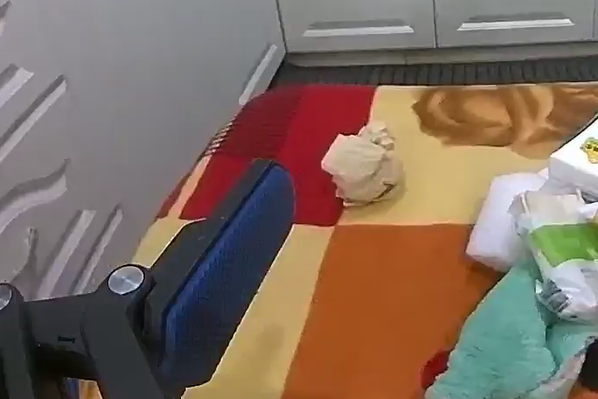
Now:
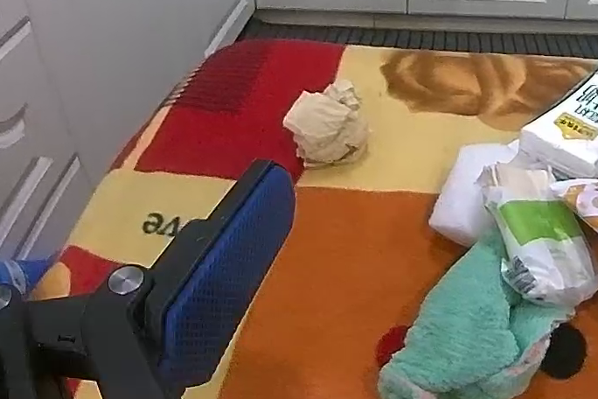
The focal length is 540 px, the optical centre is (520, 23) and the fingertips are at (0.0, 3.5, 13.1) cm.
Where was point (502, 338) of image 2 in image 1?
[539, 356]
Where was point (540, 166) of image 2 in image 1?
[569, 191]
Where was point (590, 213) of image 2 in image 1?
out of view
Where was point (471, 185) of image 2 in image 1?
[504, 214]
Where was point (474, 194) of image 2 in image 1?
[507, 222]
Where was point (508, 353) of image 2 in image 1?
[545, 369]
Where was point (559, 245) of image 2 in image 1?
[591, 264]
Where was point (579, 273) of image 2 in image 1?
out of view
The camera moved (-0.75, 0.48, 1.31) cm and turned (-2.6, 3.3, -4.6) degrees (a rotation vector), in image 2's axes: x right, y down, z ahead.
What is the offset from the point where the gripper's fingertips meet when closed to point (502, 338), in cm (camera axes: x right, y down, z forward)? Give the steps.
Match in image 1: (539, 356)
Lens distortion: too large to triangulate
Estimated depth ≈ 20.1 cm
Right of the camera ≈ -0.8 cm
Down from the camera ≈ 13.4 cm
From the fingertips = (right, down, depth) − fingertips = (-0.8, 13.4, 20.1) − (0.0, 3.5, 13.1) = (-0.8, 9.9, 7.0) cm
Between the fingers? no
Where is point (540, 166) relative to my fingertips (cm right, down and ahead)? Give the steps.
Match in image 1: (569, 191)
Lens distortion: too large to triangulate
Estimated depth ≈ 30.0 cm
Right of the camera ≈ 1.2 cm
Down from the camera ≈ 8.1 cm
From the fingertips = (right, down, depth) − fingertips = (1.2, 8.1, 30.0) − (0.0, 3.5, 13.1) = (1.2, 4.6, 16.9) cm
Between the fingers? no
